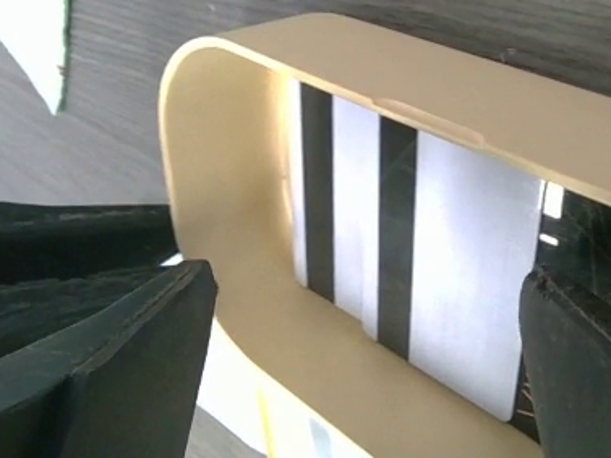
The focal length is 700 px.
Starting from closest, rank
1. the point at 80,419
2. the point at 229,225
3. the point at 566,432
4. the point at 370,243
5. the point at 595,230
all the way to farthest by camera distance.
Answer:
the point at 80,419, the point at 566,432, the point at 595,230, the point at 370,243, the point at 229,225

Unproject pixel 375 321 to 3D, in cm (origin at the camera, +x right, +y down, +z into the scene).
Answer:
(2.1, 2.7, 20.6)

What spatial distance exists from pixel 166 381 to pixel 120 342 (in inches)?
0.88

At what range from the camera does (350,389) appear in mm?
198

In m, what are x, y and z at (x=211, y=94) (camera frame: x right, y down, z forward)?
(-0.026, -0.038, 0.197)

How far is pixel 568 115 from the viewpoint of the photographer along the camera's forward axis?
123 mm

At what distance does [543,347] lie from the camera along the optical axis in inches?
4.91

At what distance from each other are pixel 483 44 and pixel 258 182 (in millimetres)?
88

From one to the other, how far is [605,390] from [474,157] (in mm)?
72

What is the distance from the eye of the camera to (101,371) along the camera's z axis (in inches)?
3.70

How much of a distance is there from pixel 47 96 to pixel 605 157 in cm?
32.3

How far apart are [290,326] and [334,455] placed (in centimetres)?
7.6

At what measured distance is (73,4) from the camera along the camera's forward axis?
0.313 m

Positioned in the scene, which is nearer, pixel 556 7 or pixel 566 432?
pixel 566 432

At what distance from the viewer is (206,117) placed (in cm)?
20.1

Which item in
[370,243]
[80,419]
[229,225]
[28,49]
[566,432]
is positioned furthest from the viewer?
[28,49]

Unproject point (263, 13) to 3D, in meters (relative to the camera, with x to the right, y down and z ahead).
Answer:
(-0.012, -0.066, 0.214)

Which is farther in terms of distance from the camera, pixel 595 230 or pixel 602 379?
pixel 595 230

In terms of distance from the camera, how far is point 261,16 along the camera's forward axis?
0.707 ft

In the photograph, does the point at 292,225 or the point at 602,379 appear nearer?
the point at 602,379

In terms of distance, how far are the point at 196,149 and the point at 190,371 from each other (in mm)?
86

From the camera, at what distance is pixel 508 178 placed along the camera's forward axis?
0.489ft

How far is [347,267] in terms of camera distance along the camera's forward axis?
20.8 centimetres
